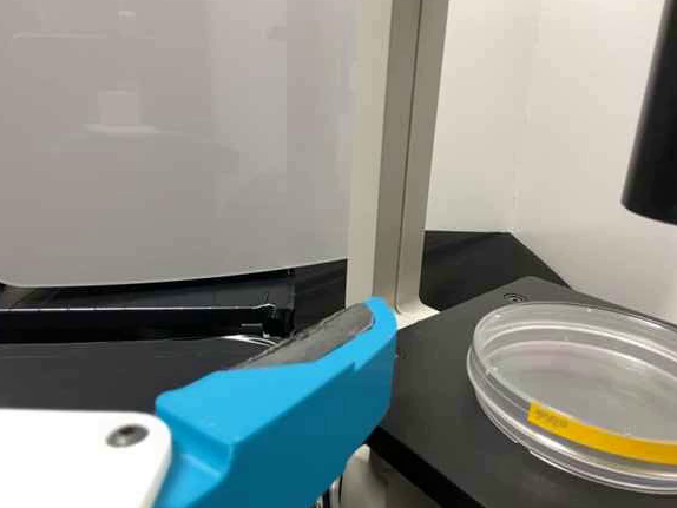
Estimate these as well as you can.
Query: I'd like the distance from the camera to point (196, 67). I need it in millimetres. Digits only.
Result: 312
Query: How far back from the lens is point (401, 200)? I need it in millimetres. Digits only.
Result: 272
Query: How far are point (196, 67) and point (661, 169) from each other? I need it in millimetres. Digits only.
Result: 249
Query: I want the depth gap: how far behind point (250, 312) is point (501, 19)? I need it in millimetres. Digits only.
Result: 472
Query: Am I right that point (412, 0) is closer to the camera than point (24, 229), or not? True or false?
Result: true
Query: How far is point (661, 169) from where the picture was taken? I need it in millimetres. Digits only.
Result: 161
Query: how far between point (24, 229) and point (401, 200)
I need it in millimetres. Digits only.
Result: 222
